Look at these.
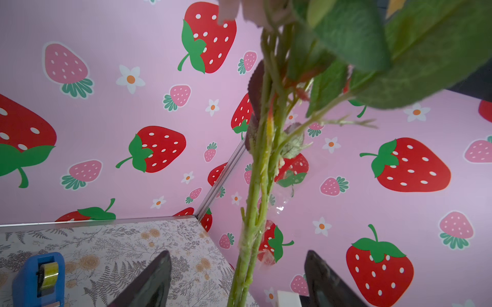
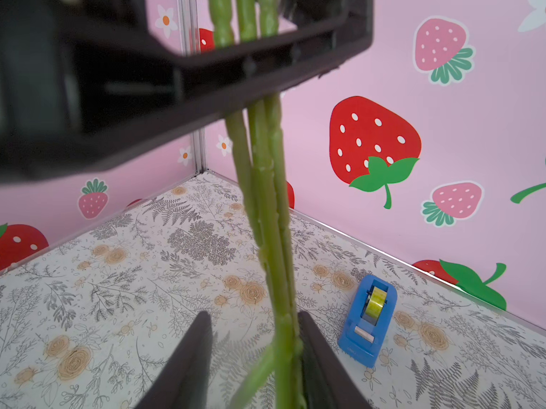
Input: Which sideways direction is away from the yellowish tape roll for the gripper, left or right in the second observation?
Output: Left.
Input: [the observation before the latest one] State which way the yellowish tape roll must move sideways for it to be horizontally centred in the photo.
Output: Right.
